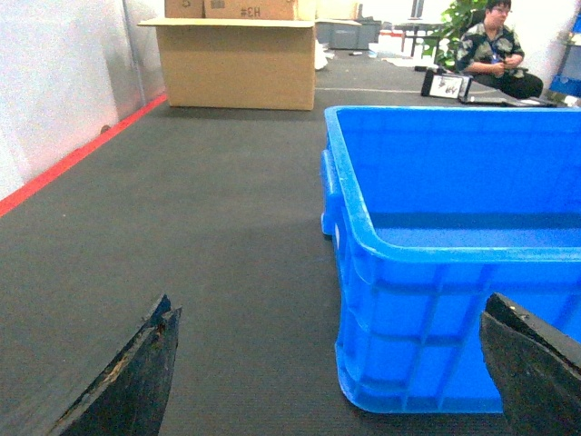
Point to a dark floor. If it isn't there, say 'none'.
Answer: 210,236
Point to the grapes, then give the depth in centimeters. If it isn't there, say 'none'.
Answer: none
